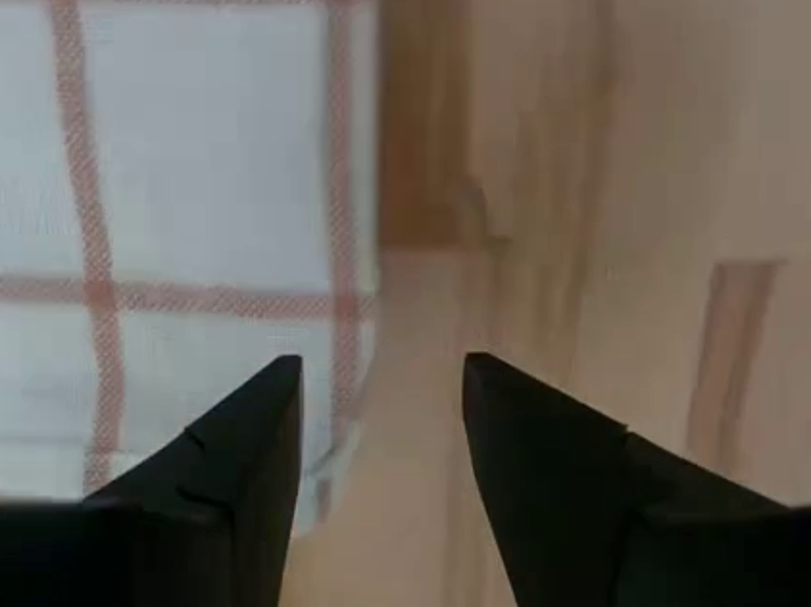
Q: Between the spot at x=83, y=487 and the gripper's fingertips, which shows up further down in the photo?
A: the spot at x=83, y=487
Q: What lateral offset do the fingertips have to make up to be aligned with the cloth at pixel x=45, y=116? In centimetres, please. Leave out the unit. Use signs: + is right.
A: -7.4
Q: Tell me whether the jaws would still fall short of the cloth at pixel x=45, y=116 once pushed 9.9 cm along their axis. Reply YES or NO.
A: NO
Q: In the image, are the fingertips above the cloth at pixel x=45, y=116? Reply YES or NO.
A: NO
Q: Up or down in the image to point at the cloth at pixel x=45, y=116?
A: up
